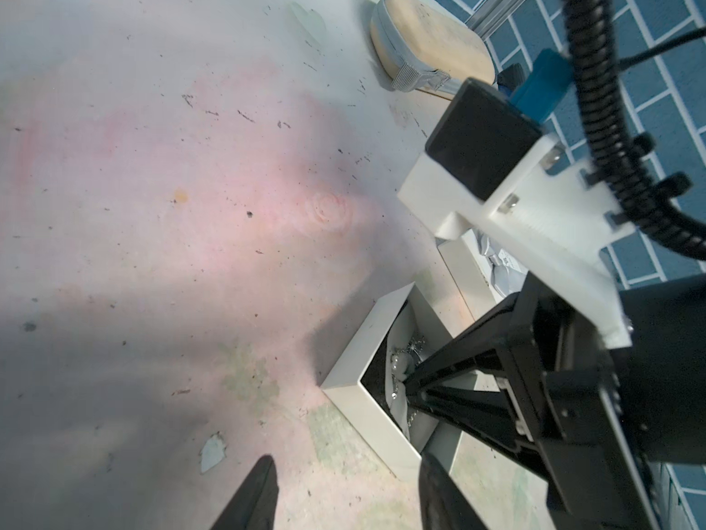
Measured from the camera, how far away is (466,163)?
10.7 cm

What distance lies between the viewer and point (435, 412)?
15.3 cm

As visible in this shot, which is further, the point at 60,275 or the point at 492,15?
the point at 492,15

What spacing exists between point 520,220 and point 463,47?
0.956ft

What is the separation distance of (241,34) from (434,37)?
17.5cm

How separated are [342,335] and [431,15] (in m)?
0.288

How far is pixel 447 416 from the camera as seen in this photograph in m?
0.150

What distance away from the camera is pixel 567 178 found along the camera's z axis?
3.98 inches

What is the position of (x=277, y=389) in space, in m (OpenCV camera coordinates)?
(-0.035, 0.053, 0.137)

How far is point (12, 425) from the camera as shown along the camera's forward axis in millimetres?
85

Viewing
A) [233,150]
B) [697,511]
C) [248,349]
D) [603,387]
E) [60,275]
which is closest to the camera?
[603,387]

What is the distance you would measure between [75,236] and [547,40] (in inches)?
25.96

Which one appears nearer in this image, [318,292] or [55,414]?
[55,414]

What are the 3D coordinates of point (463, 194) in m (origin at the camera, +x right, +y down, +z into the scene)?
(0.039, -0.022, 0.110)

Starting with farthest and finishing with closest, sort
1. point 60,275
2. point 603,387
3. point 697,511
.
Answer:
point 697,511 → point 60,275 → point 603,387

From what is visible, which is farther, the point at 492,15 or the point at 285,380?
the point at 492,15

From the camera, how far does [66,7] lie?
0.135 m

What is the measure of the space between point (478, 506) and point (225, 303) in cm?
20.2

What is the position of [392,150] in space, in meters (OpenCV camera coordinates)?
(0.032, -0.089, 0.264)

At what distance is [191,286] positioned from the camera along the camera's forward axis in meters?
0.129

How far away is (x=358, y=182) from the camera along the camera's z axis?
22.1 centimetres

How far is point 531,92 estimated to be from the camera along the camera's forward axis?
0.099 metres
